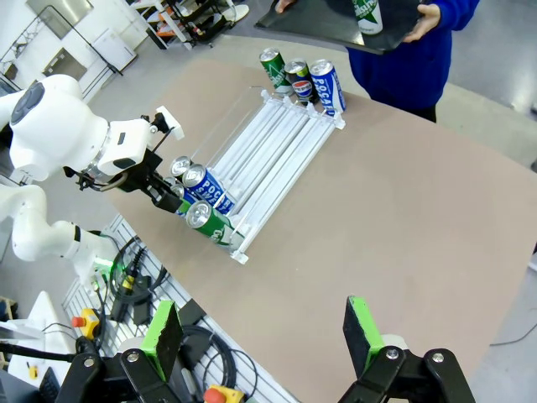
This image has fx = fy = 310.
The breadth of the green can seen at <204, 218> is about 4.8 cm.
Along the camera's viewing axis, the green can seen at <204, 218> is 51.0 cm out.
